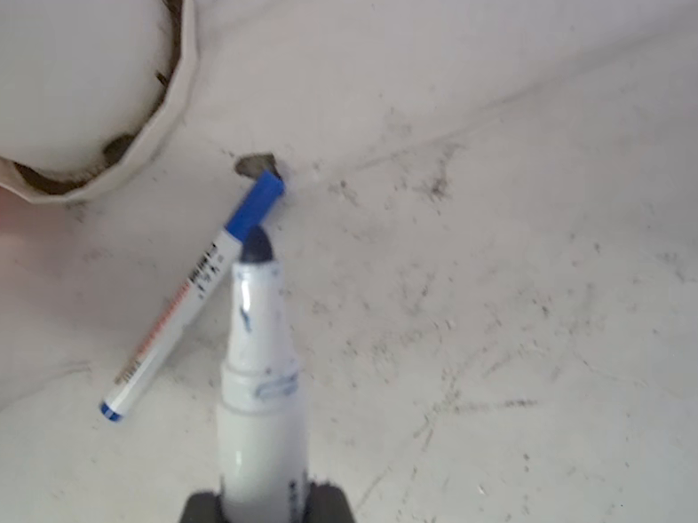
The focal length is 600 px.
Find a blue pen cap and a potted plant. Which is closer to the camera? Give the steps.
Blue pen cap: at (262, 197), depth ≈ 28.9 cm
Potted plant: at (7, 37), depth ≈ 24.8 cm
Compare the depths: 24.8 < 28.9
Closer to the camera: potted plant
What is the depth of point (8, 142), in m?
0.308
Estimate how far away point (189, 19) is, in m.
0.337
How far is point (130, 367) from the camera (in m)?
0.290
